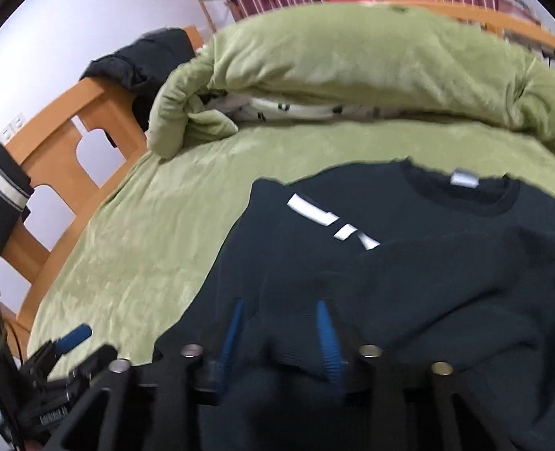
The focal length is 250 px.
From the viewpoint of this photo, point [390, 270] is 179 millimeters away.
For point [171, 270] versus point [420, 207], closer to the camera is point [420, 207].
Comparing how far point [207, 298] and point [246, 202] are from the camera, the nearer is point [207, 298].
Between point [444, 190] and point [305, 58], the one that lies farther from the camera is point [305, 58].
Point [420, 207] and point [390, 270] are 103 millimeters apart.
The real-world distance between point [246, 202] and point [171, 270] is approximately 146 millimeters.
